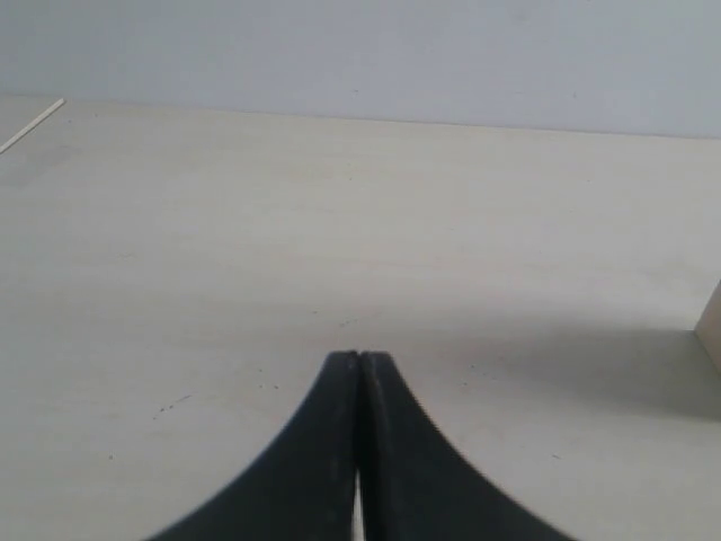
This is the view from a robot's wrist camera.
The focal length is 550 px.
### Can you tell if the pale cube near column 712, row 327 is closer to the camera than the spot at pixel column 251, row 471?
No

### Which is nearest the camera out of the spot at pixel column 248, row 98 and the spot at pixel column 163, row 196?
Pretty sure it's the spot at pixel column 163, row 196.

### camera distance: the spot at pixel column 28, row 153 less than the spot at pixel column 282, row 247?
No

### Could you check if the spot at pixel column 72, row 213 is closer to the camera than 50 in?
Yes

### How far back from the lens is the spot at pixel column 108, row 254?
16.9 in.

